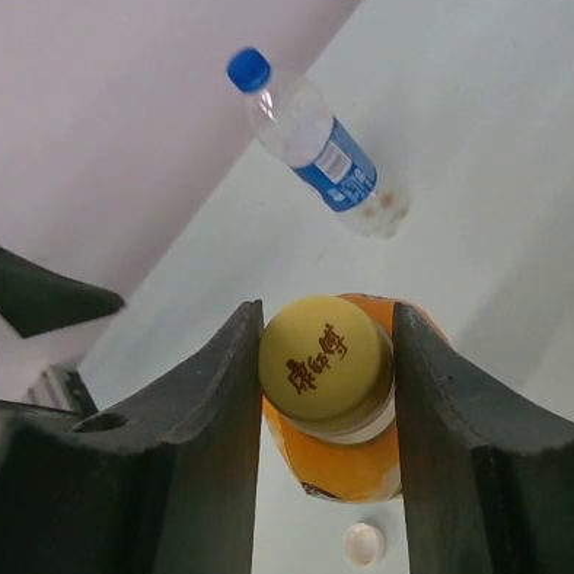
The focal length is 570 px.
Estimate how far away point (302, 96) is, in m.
0.45
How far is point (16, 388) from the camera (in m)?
0.79
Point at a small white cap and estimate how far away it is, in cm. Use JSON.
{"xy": [366, 545], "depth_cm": 43.9}
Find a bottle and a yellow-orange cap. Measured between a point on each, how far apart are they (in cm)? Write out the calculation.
Bottle: pixel (295, 126), depth ~ 45.7 cm
Yellow-orange cap: pixel (324, 354), depth ~ 13.1 cm
Gap in the image plane ~ 12.7 cm
Depth gap = 45.7 - 13.1 = 32.6 cm
Distance = sqrt(gap in the image plane**2 + depth gap**2) = sqrt(12.7**2 + 32.6**2) = 35.0 cm
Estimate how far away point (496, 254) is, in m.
0.50
